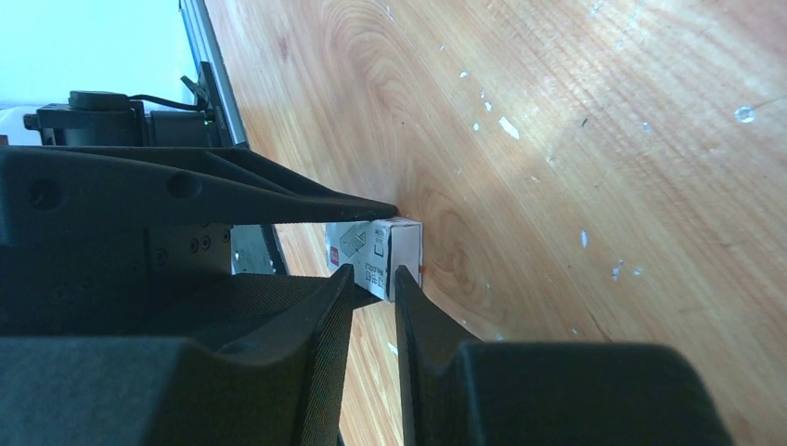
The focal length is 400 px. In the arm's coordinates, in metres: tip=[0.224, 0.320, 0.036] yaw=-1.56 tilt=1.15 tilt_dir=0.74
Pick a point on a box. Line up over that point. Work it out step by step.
Box: pixel (378, 245)
Going straight down, the gripper lands at: (384, 271)
Gap right in the picture ≈ -0.005 m
Gap up in the picture ≈ 0.009 m
Picture right, in the arm's axes = (cos(yaw), sin(yaw)) = (cos(-1.56), sin(-1.56)) = (0.011, -1.000)
Picture up, in the arm's axes = (-sin(yaw), cos(yaw)) = (1.000, 0.011)
Move = gap right × picture right + gap up × picture up = -0.005 × (0.011, -1.000) + 0.009 × (1.000, 0.011) = (0.009, 0.005) m
New position = tip + move = (0.224, 0.320) + (0.009, 0.005) = (0.233, 0.325) m
Length of the move = √(0.009² + 0.005²) = 0.010 m
Already lined up (within 0.02 m)? 0.010 < 0.02, so yes
